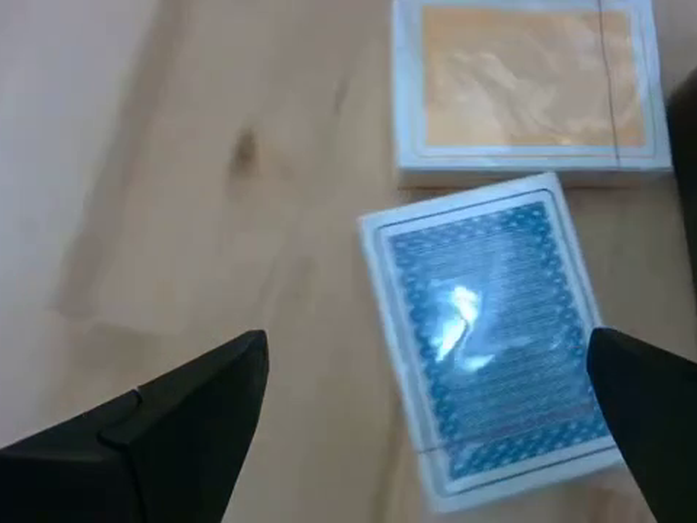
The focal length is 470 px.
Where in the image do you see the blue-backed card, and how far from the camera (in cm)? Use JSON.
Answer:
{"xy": [494, 342], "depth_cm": 13.4}

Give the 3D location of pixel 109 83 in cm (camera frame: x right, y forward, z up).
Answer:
(-8.5, 17.6, 6.4)

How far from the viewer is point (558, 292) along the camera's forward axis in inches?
5.37

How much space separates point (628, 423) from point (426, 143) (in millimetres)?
102

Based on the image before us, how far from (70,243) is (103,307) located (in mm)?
25

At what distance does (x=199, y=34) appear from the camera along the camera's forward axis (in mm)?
179

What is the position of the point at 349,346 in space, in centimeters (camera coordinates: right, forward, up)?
(0.1, 15.6, -2.8)

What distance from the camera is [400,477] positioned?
148 mm

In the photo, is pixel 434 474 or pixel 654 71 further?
pixel 654 71

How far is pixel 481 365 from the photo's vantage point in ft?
0.437

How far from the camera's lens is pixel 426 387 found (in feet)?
0.437

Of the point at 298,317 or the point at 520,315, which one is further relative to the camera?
the point at 298,317

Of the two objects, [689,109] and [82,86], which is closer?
[689,109]

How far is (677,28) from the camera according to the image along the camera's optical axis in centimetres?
17.3

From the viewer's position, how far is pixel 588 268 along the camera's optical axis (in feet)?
0.516

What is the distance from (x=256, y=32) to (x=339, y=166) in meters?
0.061

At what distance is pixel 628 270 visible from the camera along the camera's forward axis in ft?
0.513

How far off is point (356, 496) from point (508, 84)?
0.144 m
